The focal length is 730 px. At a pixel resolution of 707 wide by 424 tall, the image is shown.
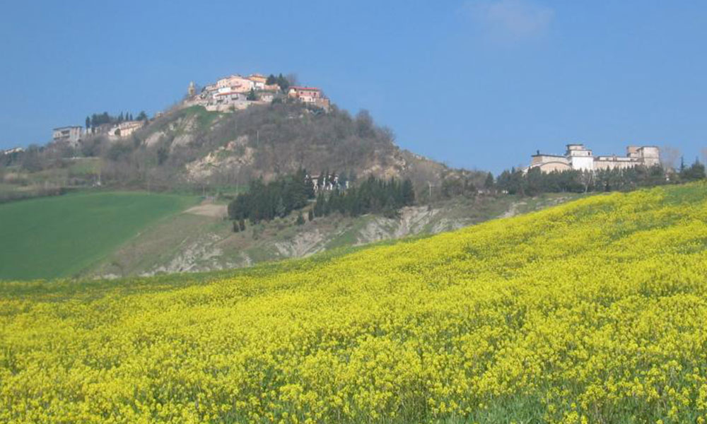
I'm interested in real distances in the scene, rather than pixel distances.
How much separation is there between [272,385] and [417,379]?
256 cm

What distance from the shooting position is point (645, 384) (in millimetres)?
8805

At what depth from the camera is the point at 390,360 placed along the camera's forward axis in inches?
447

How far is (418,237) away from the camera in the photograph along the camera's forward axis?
143 feet

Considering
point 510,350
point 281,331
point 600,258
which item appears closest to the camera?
point 510,350

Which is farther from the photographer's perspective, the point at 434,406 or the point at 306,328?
the point at 306,328

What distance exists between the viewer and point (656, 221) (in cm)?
2850

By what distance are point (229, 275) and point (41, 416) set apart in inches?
965

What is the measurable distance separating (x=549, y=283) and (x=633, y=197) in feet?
67.8

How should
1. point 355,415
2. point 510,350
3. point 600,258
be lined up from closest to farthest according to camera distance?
point 355,415 < point 510,350 < point 600,258

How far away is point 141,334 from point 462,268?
440 inches

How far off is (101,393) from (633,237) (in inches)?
773

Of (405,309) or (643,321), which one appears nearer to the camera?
(643,321)

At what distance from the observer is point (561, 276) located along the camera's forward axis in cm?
1845

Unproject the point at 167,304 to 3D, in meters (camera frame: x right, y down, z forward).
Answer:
(-6.11, 3.04, 24.00)

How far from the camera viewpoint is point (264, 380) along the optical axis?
11.8 metres

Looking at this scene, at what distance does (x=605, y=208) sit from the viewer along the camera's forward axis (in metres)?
35.2

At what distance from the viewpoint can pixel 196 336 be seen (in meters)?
16.3

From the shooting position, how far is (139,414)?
1023 cm

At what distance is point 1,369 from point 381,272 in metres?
14.4

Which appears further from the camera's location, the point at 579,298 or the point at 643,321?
the point at 579,298

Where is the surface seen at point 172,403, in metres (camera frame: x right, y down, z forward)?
(-2.67, 2.84, 10.79)

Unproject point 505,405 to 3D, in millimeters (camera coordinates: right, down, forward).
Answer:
(1922, 2439, 9203)
